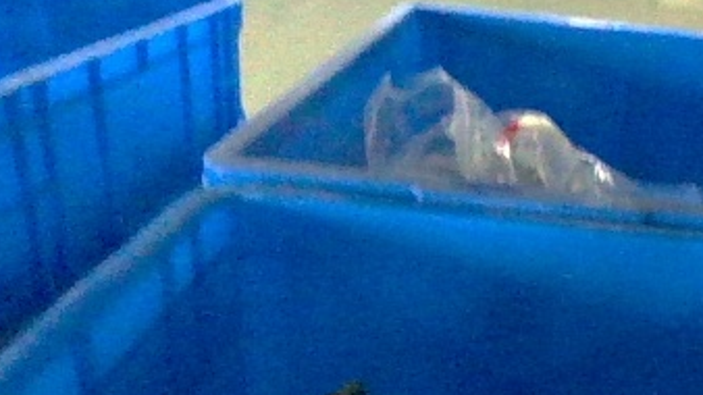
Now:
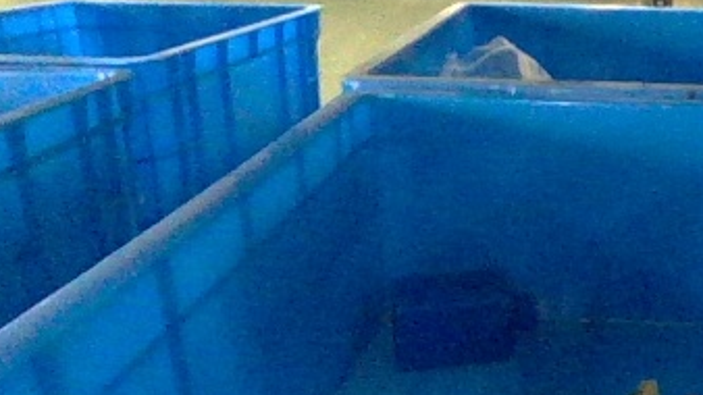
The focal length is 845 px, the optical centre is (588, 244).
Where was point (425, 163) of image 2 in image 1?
[305, 280]
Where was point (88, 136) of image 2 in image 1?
out of view
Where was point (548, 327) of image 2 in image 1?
out of view
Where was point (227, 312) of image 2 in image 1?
out of view
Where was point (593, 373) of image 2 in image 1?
out of view
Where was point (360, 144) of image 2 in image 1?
[216, 263]
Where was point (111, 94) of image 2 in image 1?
out of view
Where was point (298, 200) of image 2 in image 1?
out of view
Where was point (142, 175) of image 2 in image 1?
out of view
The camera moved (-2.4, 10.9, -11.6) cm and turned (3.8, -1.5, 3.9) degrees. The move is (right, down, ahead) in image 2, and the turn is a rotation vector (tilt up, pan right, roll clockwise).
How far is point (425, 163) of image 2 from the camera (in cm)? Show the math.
In image 1: (305, 280)
Lens distortion: small
Without the rotation = (305, 280) rotated by (-3.8, 1.5, -3.9) degrees = (333, 354)
Parallax in y = 354 - 163 = 191 px
Pixels from centre = 354 - 244 = 110 px
Depth = (focal length * move down - pixels from centre * move ahead) / parallax = (845 * 10.9 - 110 * (-11.6)) / 191 = (9210.5 - (-1276)) / 191 = 10486.5 / 191 = 54.9 cm
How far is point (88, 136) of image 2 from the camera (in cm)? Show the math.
In image 1: out of view, so can't triangulate
Estimated depth ≈ 52.7 cm
